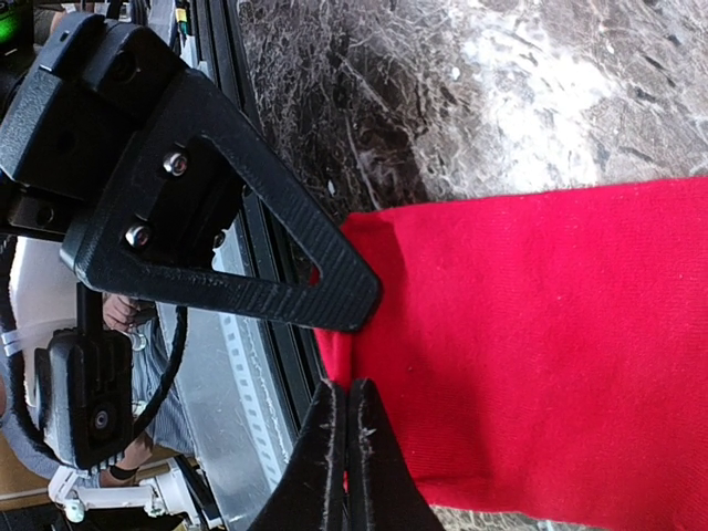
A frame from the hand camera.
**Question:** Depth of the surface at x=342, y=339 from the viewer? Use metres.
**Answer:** 0.102 metres

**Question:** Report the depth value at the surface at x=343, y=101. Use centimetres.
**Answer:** 12.2 centimetres

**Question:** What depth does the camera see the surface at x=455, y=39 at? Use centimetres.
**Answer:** 8.2 centimetres

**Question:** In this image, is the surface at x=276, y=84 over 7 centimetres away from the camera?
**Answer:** yes

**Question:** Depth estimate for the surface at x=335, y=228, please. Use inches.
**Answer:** 3.6 inches

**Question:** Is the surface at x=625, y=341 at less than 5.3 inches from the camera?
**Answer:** yes

